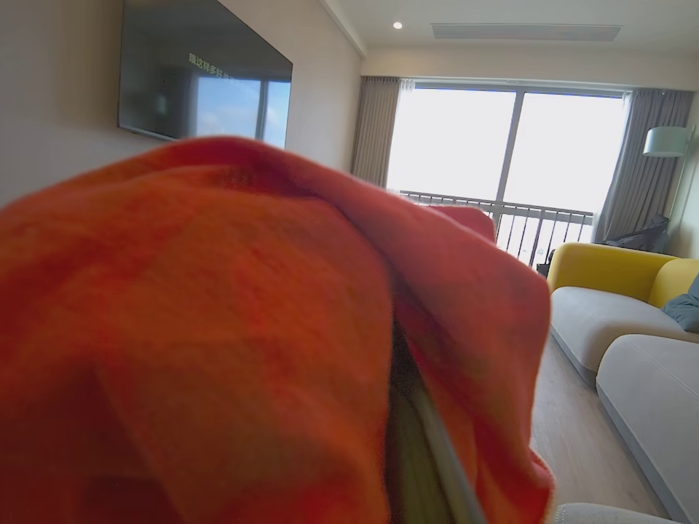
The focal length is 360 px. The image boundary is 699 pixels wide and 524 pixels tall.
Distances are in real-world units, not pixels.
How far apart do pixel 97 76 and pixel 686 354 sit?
7.548ft

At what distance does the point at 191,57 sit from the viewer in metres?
1.686

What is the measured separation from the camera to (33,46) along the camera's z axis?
3.886 ft

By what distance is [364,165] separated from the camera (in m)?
3.637

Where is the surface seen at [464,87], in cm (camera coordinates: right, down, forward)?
(114.9, -173.0, 353.8)

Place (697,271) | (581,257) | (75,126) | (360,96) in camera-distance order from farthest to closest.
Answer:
(360,96) → (581,257) → (697,271) → (75,126)

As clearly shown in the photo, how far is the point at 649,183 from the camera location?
2.954 metres

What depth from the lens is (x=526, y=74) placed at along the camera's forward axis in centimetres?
317.1

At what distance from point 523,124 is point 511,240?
3.702 ft

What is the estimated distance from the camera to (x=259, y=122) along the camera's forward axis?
7.301ft

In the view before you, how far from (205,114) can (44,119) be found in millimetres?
711

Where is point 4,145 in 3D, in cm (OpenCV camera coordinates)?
(-111.8, -37.9, 116.9)

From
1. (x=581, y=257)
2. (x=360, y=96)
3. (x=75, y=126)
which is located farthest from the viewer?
(x=360, y=96)

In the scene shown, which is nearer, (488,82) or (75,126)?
(75,126)

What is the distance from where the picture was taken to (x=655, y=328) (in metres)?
1.408

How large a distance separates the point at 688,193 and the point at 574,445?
2.591m

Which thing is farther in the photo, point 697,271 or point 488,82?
point 488,82

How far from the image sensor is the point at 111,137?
1494 millimetres

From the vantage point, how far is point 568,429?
1239mm

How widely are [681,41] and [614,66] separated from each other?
1.506 feet

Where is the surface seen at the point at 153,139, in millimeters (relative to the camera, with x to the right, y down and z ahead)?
(-872, -546, 1630)

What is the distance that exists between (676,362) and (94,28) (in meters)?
2.290

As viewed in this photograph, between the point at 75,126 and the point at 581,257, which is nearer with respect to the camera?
the point at 75,126
